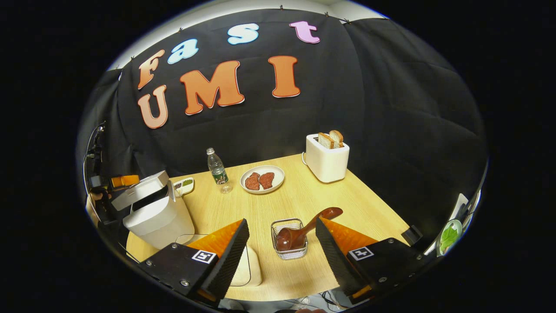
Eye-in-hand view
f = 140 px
Give the depth of pixel [253, 124] relative to the camera. No need to be exact. Write numbers in words. -> seventy-four centimetres
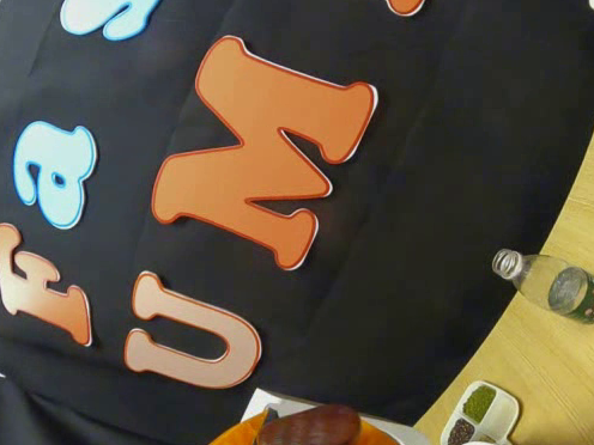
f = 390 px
Give the depth of pixel [182, 202] relative to the camera. No need to be exact. Write numbers in words. -> sixty-five centimetres
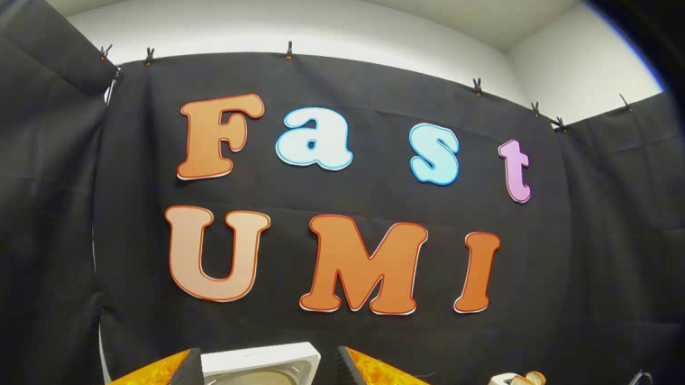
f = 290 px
Give the depth of pixel [168, 194] relative to the camera. No need to be exact. Write numbers in words. -> seventy-four centimetres
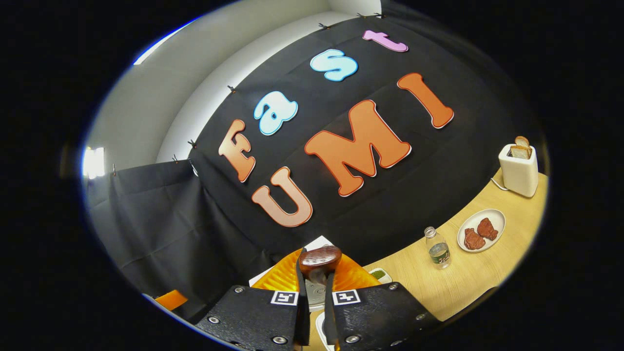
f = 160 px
Give the depth of pixel [235, 176] relative to the camera. No need to be exact. Write numbers in words. -> eighty centimetres
